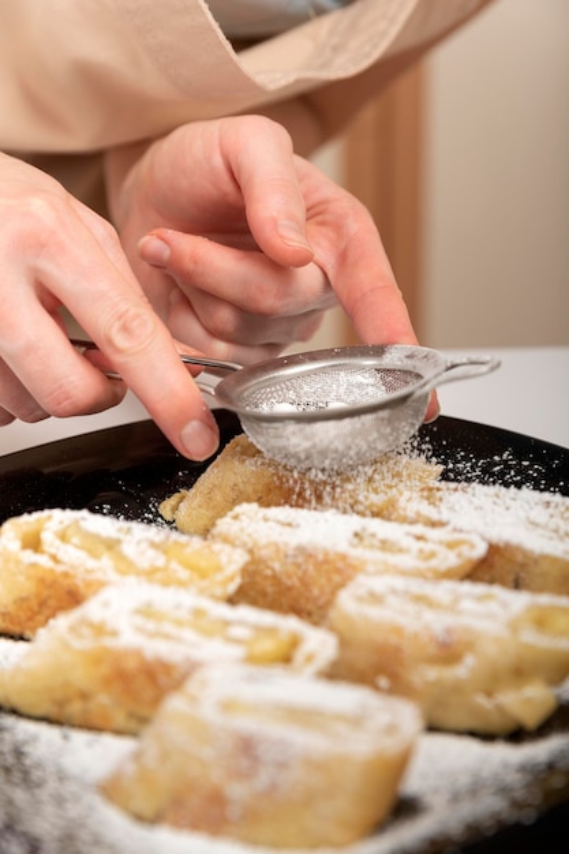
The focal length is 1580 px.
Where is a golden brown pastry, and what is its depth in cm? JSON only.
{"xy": [269, 759], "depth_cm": 34.4}
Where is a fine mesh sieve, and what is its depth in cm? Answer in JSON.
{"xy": [332, 399], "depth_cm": 49.4}
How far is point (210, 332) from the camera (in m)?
0.616
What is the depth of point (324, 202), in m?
0.585
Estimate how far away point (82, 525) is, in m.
0.444
